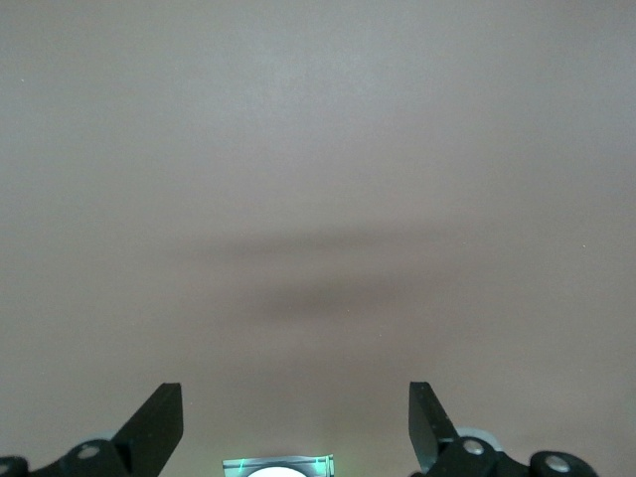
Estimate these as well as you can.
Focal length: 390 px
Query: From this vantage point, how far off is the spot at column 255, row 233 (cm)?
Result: 57.4 centimetres
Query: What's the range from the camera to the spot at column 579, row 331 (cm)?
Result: 63.0 centimetres
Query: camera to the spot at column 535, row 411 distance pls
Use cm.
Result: 66.6 centimetres
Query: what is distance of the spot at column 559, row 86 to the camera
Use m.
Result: 0.536 metres
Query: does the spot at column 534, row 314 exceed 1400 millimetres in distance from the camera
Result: no
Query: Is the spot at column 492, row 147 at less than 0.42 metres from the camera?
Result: no
